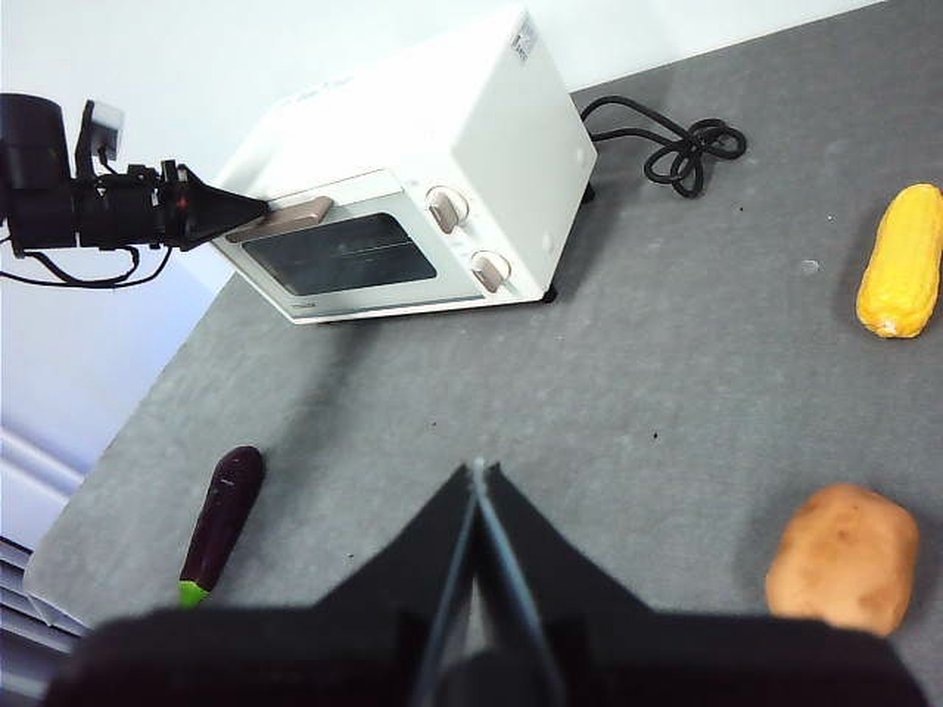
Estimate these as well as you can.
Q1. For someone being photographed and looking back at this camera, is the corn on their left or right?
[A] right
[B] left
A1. [B]

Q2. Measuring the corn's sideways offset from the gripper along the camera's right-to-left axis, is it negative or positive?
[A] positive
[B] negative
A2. [B]

